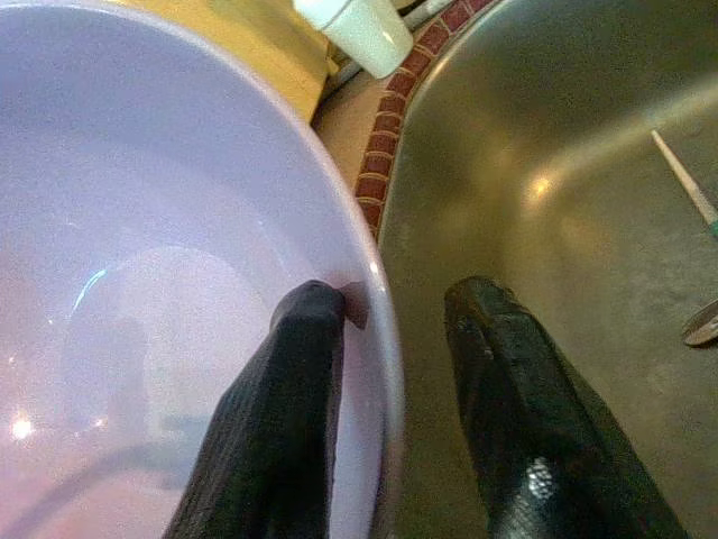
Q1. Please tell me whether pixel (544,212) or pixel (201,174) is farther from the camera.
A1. Pixel (544,212)

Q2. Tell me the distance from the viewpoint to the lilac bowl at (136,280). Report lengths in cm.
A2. About 13.1 cm

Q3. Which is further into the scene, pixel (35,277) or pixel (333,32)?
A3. Pixel (333,32)

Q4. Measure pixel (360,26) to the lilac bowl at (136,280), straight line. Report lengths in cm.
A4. About 23.7 cm

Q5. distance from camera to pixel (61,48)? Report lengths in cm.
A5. About 9.9 cm

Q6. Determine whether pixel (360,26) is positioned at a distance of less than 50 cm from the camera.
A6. Yes

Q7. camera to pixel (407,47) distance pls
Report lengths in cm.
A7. About 30.9 cm

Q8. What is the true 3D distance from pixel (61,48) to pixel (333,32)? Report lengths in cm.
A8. About 23.0 cm

